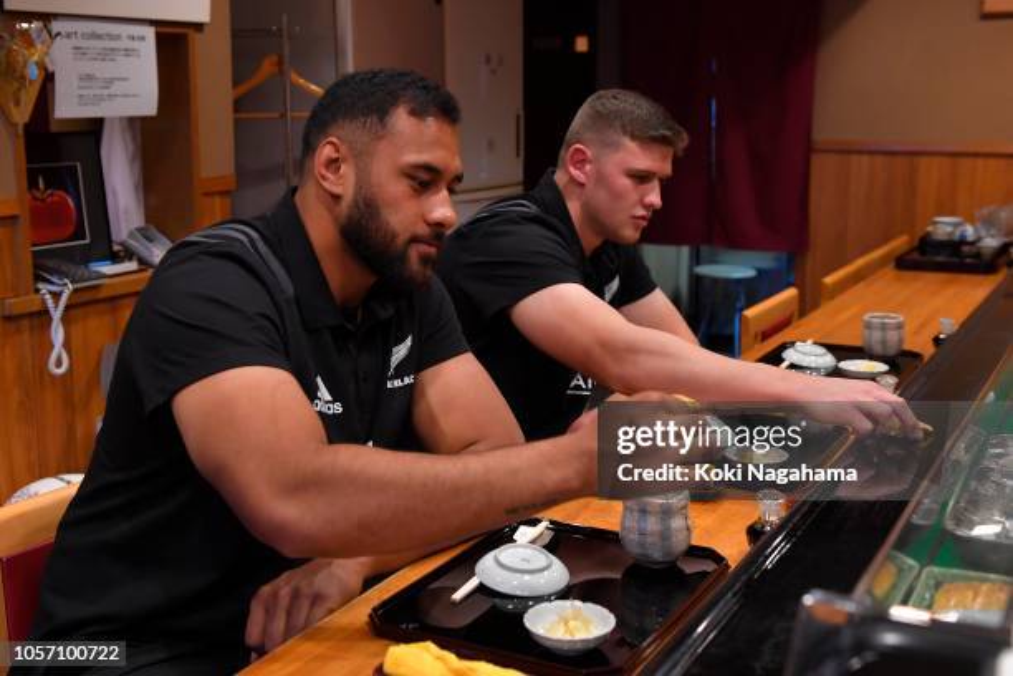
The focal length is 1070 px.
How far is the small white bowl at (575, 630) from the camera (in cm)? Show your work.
Edges: (522, 622), (616, 622)
True size ≈ 11.3 cm
Size in the image = 616 - 522 = 94 px
Distance = focal length * true size / size in the image = 1070 * 11.3 / 94 = 128.6 cm
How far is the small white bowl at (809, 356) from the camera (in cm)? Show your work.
Edges: (783, 351), (837, 365)
True size ≈ 14.4 cm
Size in the image = sqrt((837 - 783)^2 + (365 - 351)^2) = 56 px
Distance = focal length * true size / size in the image = 1070 * 14.4 / 56 = 275.1 cm
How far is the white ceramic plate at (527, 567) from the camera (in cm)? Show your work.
Edges: (473, 572), (569, 571)
True size ≈ 12.6 cm
Size in the image = sqrt((569 - 473)^2 + (572 - 571)^2) = 96 px
Distance = focal length * true size / size in the image = 1070 * 12.6 / 96 = 140.4 cm
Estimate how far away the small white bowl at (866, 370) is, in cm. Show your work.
Edges: (836, 367), (890, 369)
True size ≈ 13.5 cm
Size in the image = sqrt((890 - 836)^2 + (369 - 367)^2) = 54 px
Distance = focal length * true size / size in the image = 1070 * 13.5 / 54 = 267.5 cm
